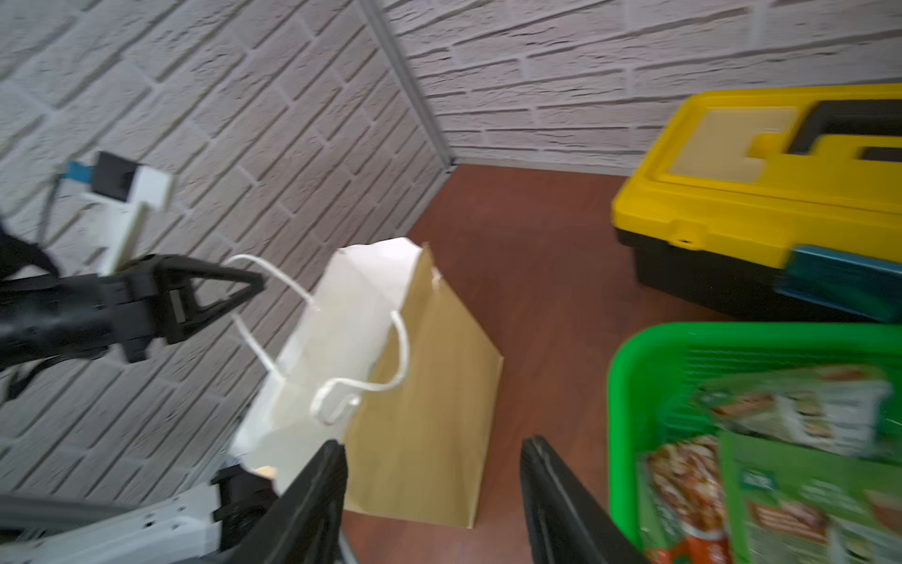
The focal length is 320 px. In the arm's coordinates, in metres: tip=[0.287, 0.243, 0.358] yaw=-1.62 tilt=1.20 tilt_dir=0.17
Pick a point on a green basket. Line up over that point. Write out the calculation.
Green basket: pixel (674, 355)
Where the gripper would land: (598, 526)
Gap right in the picture ≈ 0.112 m
Gap up in the picture ≈ 0.116 m
Picture right, in the arm's axes = (cos(yaw), sin(yaw)) = (cos(-1.62), sin(-1.62)) = (-0.049, -0.999)
Picture up, in the arm's axes = (-sin(yaw), cos(yaw)) = (0.999, -0.049)
Move = gap right × picture right + gap up × picture up = 0.112 × (-0.049, -0.999) + 0.116 × (0.999, -0.049) = (0.110, -0.118) m
Goal = tip + move = (0.287, 0.243) + (0.110, -0.118) = (0.397, 0.125) m
Length of the move = √(0.110² + (-0.118)²) = 0.161 m
Lined up already (within 0.02 m)? 0.161 ≥ 0.02, so no
